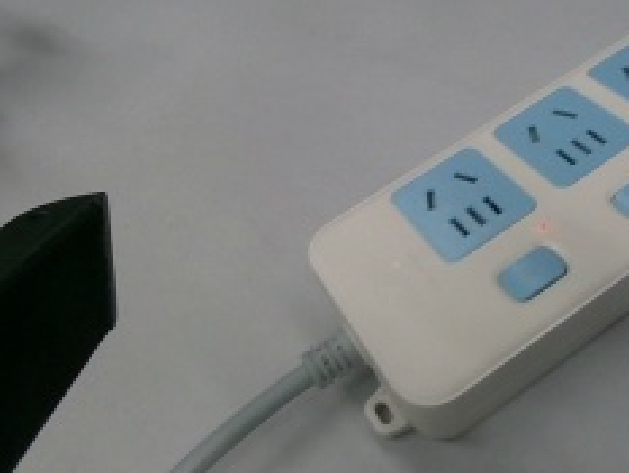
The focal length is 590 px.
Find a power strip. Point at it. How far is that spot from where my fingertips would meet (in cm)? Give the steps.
Where the fingertips would meet: at (380, 201), depth ≈ 11.2 cm
Power strip: at (587, 209), depth ≈ 17.3 cm
Ahead = object depth − fingertip depth = 17.3 − 11.2 = 6.1 cm
Right of the fingertips ≈ 6.6 cm
Down from the fingertips ≈ 0.6 cm
Straight-line distance = √(ahead² + right² + down²) = √(6.1² + 6.6² + 0.6²) = 9.0 cm
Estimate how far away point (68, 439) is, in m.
0.201
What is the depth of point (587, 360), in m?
0.173
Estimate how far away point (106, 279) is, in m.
0.090
